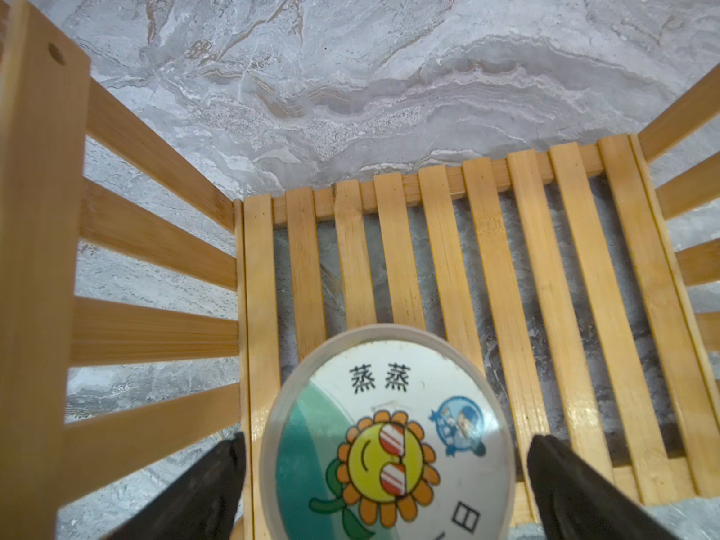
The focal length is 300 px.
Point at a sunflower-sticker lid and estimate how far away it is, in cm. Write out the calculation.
Location: (386, 458)
Opposite edges: (264, 432), (509, 432)
Size in the image = 509 - 264 = 245 px
Actual size ≈ 7.9 cm
Depth = focal length · actual size / size in the image = 300 · 7.9 / 245 = 9.7 cm
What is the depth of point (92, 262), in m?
0.23
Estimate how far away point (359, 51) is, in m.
0.25
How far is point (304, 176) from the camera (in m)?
0.23
